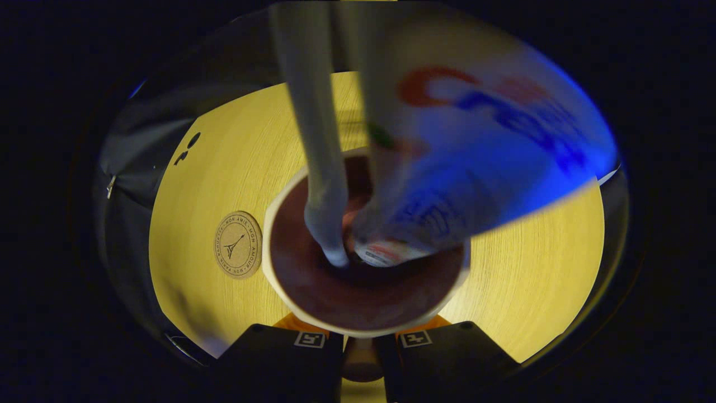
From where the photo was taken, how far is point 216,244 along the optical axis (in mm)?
189

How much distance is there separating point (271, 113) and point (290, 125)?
7.4cm

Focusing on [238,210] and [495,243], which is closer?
[495,243]

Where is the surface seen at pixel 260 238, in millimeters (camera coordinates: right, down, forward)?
(-111, 40, 182)

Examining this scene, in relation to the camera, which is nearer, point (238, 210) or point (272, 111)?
point (238, 210)

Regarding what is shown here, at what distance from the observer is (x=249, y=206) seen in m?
0.196

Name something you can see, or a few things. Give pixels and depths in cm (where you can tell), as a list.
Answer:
- blurred white toothpaste tube (475, 140)
- cream cup (279, 224)
- round cork coaster (238, 244): 18.3 cm
- pale toothbrush (319, 140)

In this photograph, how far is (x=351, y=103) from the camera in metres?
0.218

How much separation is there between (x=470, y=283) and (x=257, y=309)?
0.779 ft

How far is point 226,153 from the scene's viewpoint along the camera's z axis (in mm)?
235

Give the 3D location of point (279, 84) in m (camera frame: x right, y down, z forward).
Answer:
(-0.170, -0.304, 0.276)

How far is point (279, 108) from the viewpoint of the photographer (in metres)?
0.243

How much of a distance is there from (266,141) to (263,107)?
122mm

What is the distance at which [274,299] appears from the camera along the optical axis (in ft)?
0.524

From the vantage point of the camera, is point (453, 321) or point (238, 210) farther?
point (238, 210)

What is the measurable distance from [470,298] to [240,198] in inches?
11.77

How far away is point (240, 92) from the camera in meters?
0.273

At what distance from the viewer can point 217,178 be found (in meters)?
0.222
